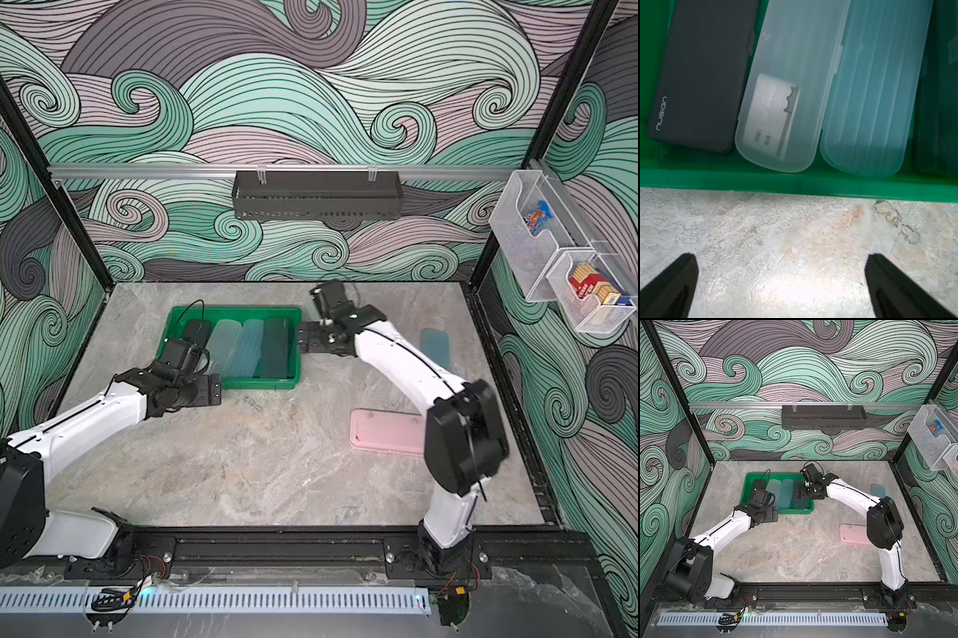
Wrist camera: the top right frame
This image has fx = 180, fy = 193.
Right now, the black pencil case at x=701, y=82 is 0.143 m from the gripper tips.
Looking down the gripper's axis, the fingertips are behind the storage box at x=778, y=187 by 0.034 m.
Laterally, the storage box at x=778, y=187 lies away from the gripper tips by 0.003 m left.
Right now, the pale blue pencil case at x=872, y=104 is 0.144 m from the gripper tips.
